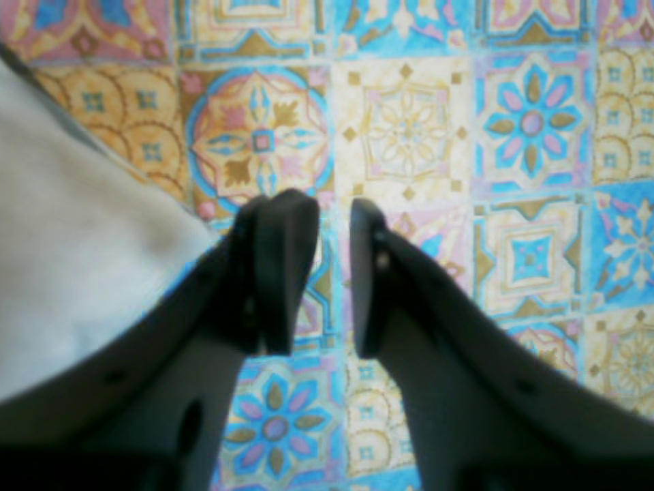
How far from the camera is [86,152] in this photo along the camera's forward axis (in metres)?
0.20

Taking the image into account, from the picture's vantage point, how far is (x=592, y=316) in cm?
27.3

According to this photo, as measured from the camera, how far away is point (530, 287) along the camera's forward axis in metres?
0.26

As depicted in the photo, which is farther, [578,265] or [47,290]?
[578,265]

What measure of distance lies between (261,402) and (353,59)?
0.21 meters

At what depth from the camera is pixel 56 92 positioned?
0.630 feet

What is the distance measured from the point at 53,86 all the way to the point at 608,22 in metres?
0.34

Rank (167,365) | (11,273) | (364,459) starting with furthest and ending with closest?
(364,459) > (11,273) > (167,365)

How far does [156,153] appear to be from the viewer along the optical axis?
0.20 m

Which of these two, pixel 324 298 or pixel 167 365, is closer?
pixel 167 365

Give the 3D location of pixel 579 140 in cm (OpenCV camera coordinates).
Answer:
(17.0, -7.1, 25.6)

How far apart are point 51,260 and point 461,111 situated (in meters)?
0.26

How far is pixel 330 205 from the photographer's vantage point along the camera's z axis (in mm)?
225

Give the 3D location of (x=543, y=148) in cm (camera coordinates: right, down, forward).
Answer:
(14.4, -6.4, 25.1)

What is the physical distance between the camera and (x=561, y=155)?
0.25 metres

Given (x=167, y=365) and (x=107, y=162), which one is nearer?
(x=167, y=365)

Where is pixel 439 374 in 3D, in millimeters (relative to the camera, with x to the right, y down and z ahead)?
(21, 24, 69)

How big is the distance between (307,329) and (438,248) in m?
0.10

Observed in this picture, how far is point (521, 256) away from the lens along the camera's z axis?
25.6cm

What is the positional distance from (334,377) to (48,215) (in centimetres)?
19.0

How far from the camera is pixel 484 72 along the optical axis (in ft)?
0.78

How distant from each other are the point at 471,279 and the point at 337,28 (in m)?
0.18

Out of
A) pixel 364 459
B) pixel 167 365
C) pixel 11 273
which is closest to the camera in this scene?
pixel 167 365
